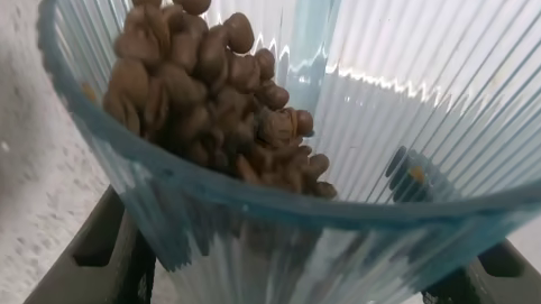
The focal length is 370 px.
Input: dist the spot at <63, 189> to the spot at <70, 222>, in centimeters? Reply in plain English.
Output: The real-world distance between the spot at <63, 189> and the spot at <70, 222> is approximately 1.9 centimeters.
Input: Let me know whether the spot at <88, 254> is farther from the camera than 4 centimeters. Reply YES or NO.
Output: YES.
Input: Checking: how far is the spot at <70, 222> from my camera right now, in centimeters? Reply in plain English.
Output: From where the picture was taken, the spot at <70, 222> is about 17.4 centimeters away.
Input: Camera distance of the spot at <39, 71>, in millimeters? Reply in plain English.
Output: The spot at <39, 71> lies at roughly 205 millimeters from the camera.
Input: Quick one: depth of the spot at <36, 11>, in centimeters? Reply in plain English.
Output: The range from the camera to the spot at <36, 11> is 22.2 centimeters.
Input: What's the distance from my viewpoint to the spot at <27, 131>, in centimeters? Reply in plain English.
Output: Relative to the camera, the spot at <27, 131> sits at a depth of 18.6 centimeters.
